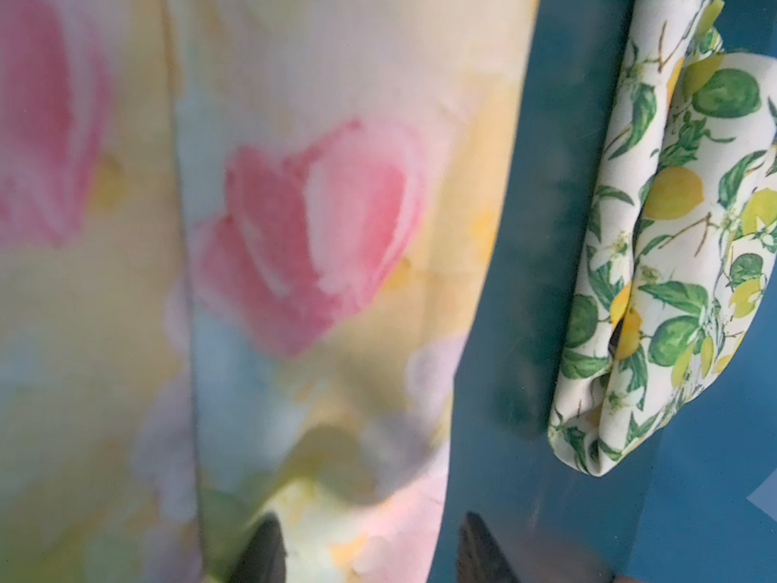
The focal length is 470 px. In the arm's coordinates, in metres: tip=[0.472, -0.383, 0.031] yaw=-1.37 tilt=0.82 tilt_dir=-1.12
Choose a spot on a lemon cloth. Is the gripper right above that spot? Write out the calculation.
Lemon cloth: pixel (700, 180)
Spot straight below the gripper: (318, 489)
Error right in the picture ~ 0.156 m
Error up in the picture ~ 0.051 m
Picture right, in the arm's axes = (cos(yaw), sin(yaw)) = (cos(-1.37), sin(-1.37)) = (0.199, -0.980)
Picture up, in the arm's axes = (-sin(yaw), cos(yaw)) = (0.980, 0.199)
Move = error right * picture right + error up * picture up = 0.156 * (0.199, -0.980) + 0.051 * (0.980, 0.199) = (0.081, -0.143) m
Goal = tip + move = (0.472, -0.383) + (0.081, -0.143) = (0.553, -0.526) m
Distance to move = sqrt(0.081**2 + (-0.143)**2) = 0.164 m
Lined up (within 0.02 m)? 0.164 >= 0.02, so no
